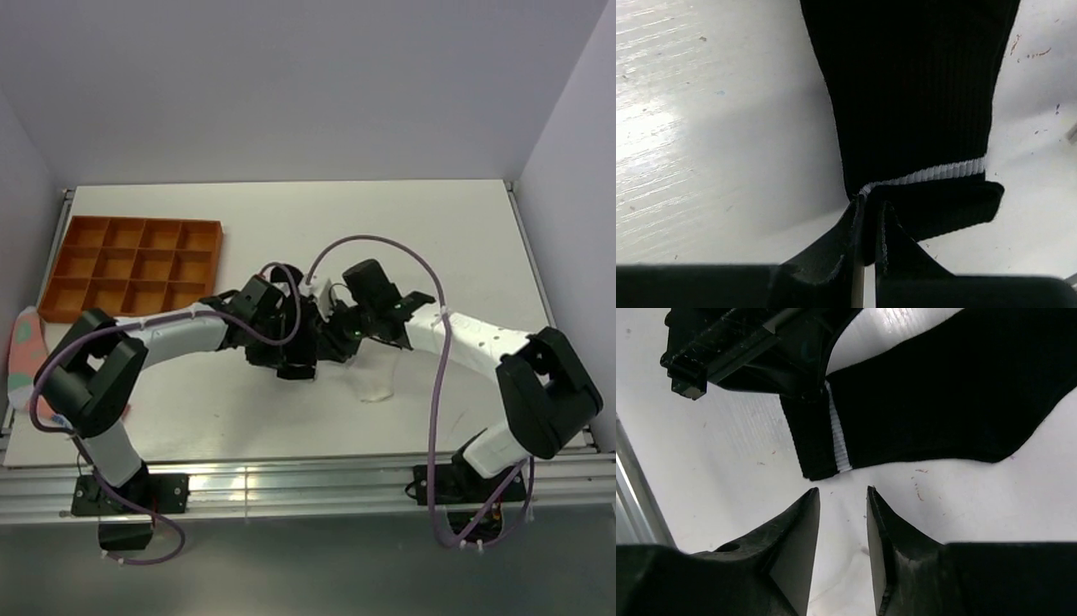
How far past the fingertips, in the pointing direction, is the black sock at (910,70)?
2.7 cm.
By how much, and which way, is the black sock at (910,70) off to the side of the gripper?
Right by 1.4 cm.
